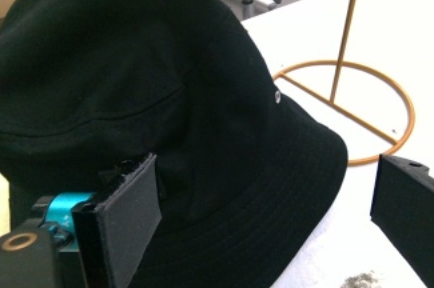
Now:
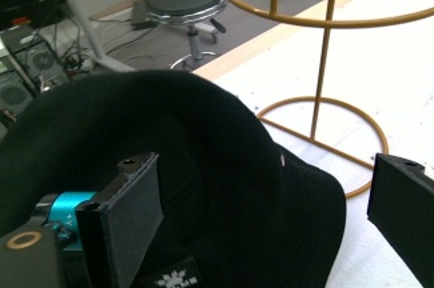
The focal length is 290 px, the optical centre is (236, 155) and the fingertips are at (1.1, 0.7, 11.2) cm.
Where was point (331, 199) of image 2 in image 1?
[330, 156]
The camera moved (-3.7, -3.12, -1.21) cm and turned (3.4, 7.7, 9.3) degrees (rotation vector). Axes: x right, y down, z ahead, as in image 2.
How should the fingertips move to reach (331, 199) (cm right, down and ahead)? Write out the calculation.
Same point in image 1: (330, 156)
Lens distortion: small
Without the rotation = (330, 156) rotated by (-3.4, -7.7, -9.3) degrees = (289, 161)
Shift in x = 289 - 331 = -42 px
Pixels from centre = 289 - 236 = 53 px
Depth = (focal length * move right - pixels from centre * move ahead) / shift = (290 * (-3.7) - 53 * (-1.21)) / (-42) = (-1073 - (-64.13)) / (-42) = -1008.87 / (-42) = 24.0 cm
Right of the camera = (x - centre x) * depth / focal length = (331 - 236) * 24.0 / 290 = 7.9 cm
Down from the camera = (y - centre y) * depth / focal length = (199 - 155) * 24.0 / 290 = 3.6 cm
From the fingertips = (right, down, depth) - fingertips = (7.9, 3.6, 24.0) - (1.1, 0.7, 11.2) = (6.8, 2.9, 12.8) cm
Between the fingers? no
